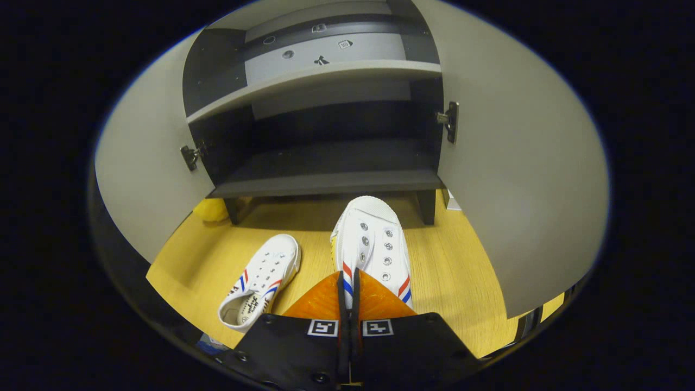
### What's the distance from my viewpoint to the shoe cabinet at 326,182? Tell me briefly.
The camera is 27.3 centimeters from the shoe cabinet at 326,182.

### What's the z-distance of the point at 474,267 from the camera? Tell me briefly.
It's roughly 22.5 centimeters from the lens.

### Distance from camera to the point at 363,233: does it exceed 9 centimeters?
Yes

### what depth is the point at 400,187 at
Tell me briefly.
Estimated at 25.0 centimeters.

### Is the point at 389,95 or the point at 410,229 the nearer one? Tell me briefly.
The point at 410,229 is closest.

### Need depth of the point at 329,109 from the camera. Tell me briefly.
That's 42.4 centimeters.

